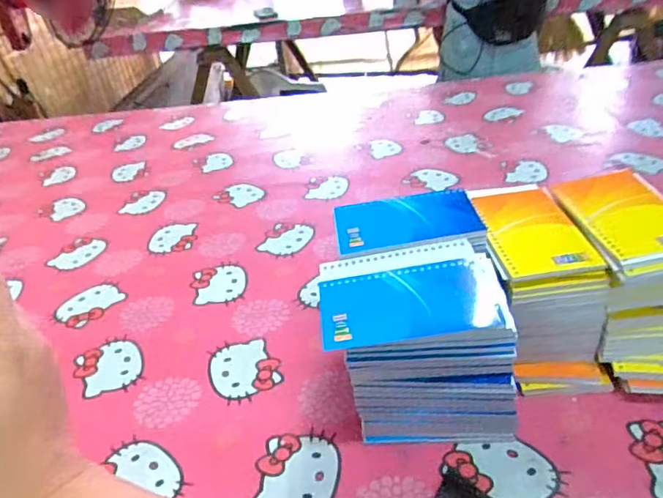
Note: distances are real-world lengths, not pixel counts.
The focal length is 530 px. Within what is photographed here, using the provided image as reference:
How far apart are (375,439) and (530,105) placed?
84.5 cm

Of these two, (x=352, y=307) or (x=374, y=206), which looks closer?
(x=352, y=307)

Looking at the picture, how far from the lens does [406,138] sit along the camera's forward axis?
1010 millimetres

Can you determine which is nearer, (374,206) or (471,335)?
(471,335)

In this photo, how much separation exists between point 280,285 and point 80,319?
255mm

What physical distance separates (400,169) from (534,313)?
1.558 ft

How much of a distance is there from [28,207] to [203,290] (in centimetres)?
47.4

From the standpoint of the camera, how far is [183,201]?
0.89 m

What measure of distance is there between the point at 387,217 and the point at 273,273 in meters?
0.24

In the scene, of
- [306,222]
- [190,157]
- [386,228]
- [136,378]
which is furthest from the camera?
[190,157]

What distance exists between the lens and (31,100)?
5.807ft

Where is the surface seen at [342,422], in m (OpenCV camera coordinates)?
(0.010, 0.162, 0.496)

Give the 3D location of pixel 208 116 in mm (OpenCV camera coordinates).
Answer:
(-285, -305, 1222)

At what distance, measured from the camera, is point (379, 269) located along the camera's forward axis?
454mm

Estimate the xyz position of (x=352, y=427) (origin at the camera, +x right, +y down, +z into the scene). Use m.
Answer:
(0.019, 0.165, 0.489)

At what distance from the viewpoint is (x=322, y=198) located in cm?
84.9

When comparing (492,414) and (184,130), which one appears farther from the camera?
(184,130)

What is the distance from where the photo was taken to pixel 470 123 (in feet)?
3.39

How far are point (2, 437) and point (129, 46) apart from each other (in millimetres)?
2274

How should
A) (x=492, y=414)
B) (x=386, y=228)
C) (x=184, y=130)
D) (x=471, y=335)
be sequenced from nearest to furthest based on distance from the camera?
(x=471, y=335) < (x=492, y=414) < (x=386, y=228) < (x=184, y=130)

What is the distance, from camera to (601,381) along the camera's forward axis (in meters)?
0.48

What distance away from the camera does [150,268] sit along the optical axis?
741 millimetres

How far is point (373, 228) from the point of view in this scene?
49.2cm
